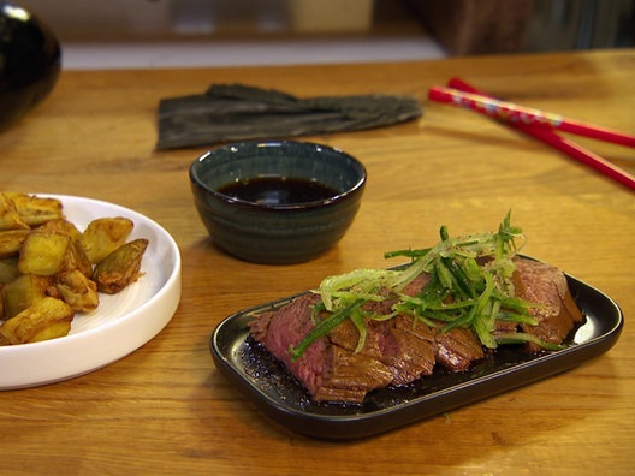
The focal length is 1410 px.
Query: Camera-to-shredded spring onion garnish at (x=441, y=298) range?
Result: About 789 mm.
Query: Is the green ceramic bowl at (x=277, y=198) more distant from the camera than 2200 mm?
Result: No
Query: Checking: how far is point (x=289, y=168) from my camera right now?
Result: Around 986 mm.
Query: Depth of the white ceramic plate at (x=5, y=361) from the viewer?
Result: 770 mm.
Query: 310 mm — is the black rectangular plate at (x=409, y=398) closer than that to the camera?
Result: No
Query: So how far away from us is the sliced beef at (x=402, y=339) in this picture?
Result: I'd say 768 mm.
